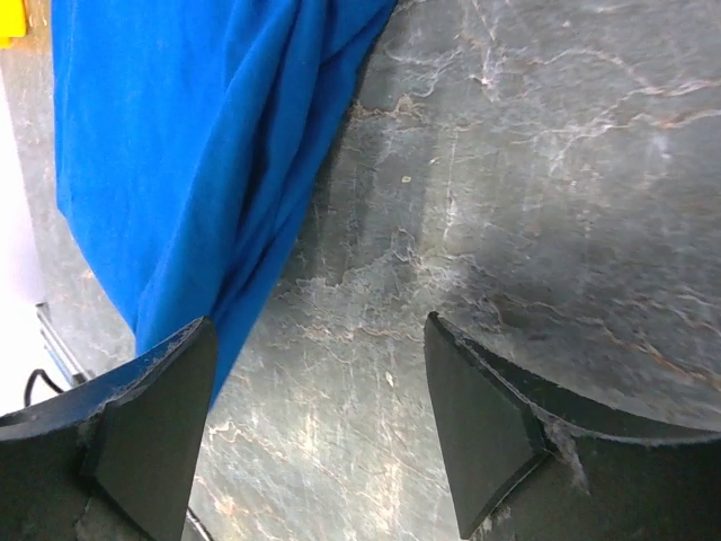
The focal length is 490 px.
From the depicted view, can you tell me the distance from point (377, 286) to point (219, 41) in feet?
0.374

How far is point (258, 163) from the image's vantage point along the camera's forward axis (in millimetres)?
167

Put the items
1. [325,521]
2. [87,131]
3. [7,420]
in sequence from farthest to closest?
[87,131]
[325,521]
[7,420]

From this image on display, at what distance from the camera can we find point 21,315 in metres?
0.713

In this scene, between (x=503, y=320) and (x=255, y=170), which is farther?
(x=255, y=170)

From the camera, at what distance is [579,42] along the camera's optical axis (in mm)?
114

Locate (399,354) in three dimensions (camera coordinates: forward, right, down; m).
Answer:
(0.177, 0.014, 0.030)

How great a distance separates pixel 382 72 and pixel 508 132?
0.158 feet

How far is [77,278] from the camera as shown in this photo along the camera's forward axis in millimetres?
497

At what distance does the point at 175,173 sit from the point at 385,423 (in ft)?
0.465

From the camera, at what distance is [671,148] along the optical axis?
106mm

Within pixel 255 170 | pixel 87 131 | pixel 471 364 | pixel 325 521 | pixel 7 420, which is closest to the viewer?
pixel 7 420

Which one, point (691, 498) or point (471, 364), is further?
point (471, 364)

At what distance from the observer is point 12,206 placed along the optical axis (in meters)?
0.664

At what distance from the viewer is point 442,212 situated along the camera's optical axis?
15.1 cm

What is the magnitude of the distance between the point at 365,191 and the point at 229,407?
0.603ft

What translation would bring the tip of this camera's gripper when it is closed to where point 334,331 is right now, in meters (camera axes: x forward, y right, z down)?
(0.053, 0.002, 0.008)

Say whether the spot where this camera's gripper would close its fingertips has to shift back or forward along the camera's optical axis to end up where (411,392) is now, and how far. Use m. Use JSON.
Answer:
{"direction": "forward", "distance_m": 0.028}

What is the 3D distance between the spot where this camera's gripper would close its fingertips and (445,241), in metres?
0.047

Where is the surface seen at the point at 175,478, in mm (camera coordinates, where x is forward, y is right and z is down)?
(106, -42, 47)

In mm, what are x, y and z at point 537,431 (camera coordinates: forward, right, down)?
(74, 26, 24)

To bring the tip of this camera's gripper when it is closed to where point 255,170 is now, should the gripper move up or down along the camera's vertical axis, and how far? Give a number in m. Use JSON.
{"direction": "up", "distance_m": 0.052}

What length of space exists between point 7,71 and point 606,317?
2.196 ft

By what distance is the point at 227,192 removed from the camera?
0.162m

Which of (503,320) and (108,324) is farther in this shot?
(108,324)

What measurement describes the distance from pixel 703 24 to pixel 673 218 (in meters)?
0.038

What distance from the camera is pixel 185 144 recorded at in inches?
8.17
